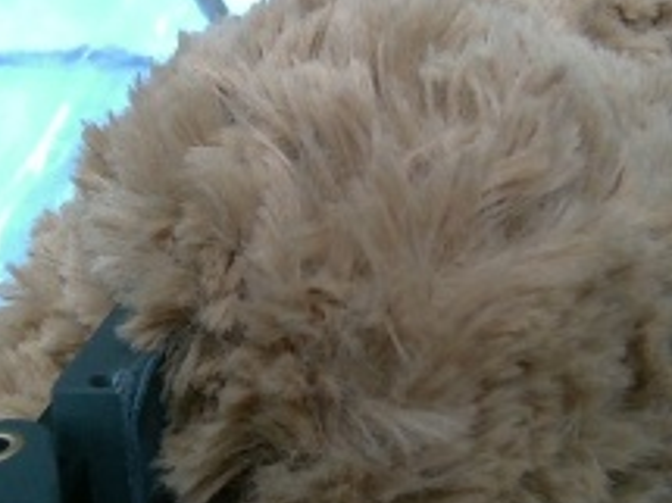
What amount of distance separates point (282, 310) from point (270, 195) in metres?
0.014

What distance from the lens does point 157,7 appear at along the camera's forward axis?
0.347 metres

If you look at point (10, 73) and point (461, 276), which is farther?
point (10, 73)

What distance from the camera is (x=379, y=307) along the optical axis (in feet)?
0.240

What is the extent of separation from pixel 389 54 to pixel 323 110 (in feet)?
0.039

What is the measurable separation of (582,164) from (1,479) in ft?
0.229

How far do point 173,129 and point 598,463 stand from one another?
6.3 cm

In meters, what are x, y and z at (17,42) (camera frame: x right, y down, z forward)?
(-0.171, -0.112, 0.365)

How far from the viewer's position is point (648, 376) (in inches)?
3.01

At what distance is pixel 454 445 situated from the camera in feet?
0.229

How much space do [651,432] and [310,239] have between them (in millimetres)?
43

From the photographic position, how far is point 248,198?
78 millimetres

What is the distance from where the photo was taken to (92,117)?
1.055 ft

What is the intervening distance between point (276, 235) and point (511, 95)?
3.2cm

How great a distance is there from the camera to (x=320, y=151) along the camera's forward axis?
7.9 cm

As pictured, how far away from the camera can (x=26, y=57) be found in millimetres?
360

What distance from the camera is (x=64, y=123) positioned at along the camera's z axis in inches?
12.78

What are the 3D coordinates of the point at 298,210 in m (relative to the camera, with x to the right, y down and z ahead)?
(-0.004, -0.005, 0.077)

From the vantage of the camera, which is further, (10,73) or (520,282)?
(10,73)

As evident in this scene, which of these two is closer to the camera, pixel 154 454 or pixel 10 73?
pixel 154 454

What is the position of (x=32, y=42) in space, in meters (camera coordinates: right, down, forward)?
(-0.161, -0.111, 0.362)
